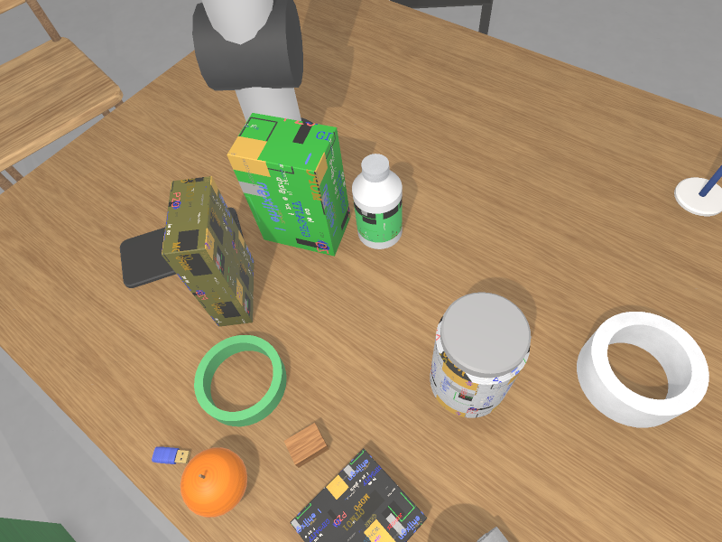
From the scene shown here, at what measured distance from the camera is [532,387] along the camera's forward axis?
513 millimetres

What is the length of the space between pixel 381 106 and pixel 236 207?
27.5 centimetres

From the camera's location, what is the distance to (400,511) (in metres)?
0.439

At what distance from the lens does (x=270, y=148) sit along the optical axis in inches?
19.71

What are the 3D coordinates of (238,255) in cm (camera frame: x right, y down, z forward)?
(-13.9, -1.8, 54.9)

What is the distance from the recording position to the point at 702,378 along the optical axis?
1.499ft

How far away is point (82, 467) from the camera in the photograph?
4.321 feet

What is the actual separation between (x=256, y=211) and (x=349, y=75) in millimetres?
343

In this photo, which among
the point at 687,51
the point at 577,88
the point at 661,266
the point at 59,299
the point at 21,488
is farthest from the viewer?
the point at 687,51

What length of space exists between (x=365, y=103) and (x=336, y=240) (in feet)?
0.891

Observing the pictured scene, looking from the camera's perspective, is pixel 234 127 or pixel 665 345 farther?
pixel 234 127

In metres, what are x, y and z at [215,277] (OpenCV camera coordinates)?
(-0.145, 0.007, 0.482)

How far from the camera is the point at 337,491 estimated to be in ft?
1.479

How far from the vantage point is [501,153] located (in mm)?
682

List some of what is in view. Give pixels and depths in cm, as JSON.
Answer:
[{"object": "box", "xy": [359, 508], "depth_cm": 44.3}, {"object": "block", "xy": [306, 445], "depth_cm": 48.1}, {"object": "jar", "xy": [478, 353], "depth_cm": 39.4}, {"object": "bottle", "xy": [378, 203], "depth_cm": 54.0}]

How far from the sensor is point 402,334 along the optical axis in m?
0.554

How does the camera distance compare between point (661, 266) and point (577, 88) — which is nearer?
point (661, 266)

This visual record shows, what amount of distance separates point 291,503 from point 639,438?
13.70 inches
